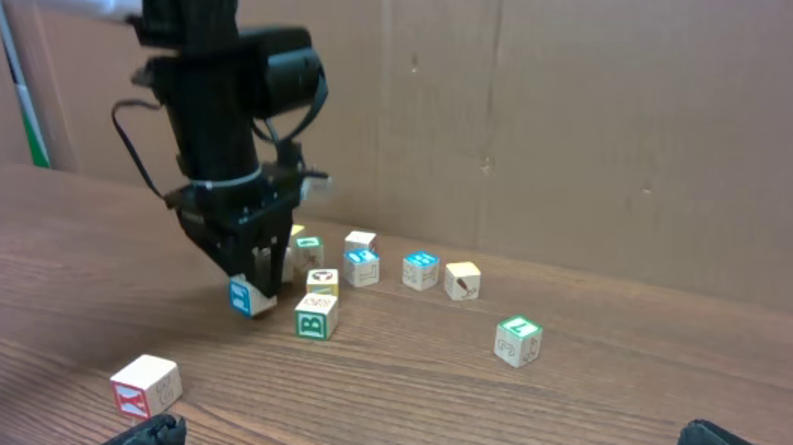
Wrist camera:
Q1. Switching sharp focus from the teal-faced cube at pixel [422, 263] to the small cube at pixel [148, 387], should the focus distance move farther or nearer?
A1. nearer

Q2. If tape were laid horizontally from the left edge of the picture, which would it reach only using more tape, the small cube at pixel [148, 387] or the wooden cube at pixel [318, 308]?
A2. the wooden cube

Q3. If the photo were cut along a vertical line running between the small cube at pixel [148, 387] and the teal-faced cube at pixel [422, 263], which piece would hold the small cube at pixel [148, 387], the right or left one?
A3. left

Q4. Scanning this photo from top to bottom, which do you reach first, the small cube at pixel [148, 387] or the teal-faced cube at pixel [422, 263]?
A4. the teal-faced cube

